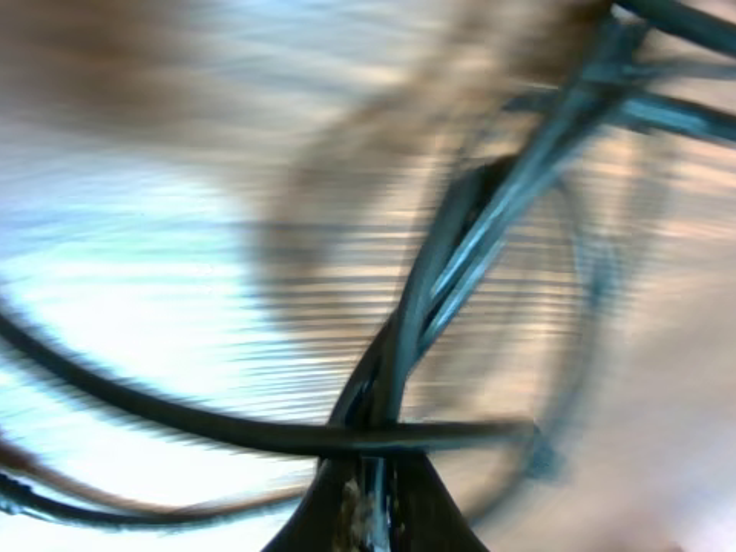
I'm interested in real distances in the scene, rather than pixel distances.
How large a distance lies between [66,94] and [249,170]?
3.7cm

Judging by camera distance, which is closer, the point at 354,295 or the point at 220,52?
the point at 220,52

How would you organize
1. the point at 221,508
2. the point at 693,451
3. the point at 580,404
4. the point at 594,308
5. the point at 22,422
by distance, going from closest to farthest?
the point at 22,422
the point at 221,508
the point at 594,308
the point at 580,404
the point at 693,451

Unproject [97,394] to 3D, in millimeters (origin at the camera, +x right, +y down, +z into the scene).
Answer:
(-68, 30, 128)

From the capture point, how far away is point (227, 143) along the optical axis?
4.31 inches

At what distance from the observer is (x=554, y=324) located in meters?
0.186

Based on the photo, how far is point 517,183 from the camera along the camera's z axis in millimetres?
138

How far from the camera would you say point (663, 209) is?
177 millimetres

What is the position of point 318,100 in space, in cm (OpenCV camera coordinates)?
(-1.1, -3.9, 11.2)

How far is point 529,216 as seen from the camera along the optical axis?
0.154 meters

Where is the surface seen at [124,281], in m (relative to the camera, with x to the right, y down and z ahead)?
(-0.056, 0.001, 0.116)

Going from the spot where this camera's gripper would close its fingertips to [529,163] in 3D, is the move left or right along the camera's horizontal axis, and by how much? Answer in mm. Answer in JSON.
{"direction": "right", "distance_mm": 42}

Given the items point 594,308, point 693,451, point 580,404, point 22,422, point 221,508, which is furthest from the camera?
point 693,451

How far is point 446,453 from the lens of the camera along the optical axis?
0.201 meters

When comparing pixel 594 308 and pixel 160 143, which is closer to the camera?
pixel 160 143

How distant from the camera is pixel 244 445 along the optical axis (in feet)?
0.511

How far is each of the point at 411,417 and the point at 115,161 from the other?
0.420 feet

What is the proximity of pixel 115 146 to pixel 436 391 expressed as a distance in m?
0.128

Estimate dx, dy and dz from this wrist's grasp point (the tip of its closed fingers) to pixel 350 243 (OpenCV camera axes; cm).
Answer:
(-0.7, -4.3, 3.9)

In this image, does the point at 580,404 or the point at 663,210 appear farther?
the point at 580,404

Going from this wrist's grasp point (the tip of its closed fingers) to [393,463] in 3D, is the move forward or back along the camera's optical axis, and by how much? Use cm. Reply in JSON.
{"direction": "back", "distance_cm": 1.7}

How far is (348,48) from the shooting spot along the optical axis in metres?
0.109

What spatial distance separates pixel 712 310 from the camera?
0.229 meters

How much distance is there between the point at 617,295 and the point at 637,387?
7.2 centimetres

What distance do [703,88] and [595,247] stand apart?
0.198 ft

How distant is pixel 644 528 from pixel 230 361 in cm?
34.9

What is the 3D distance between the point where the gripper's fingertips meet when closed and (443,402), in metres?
0.093
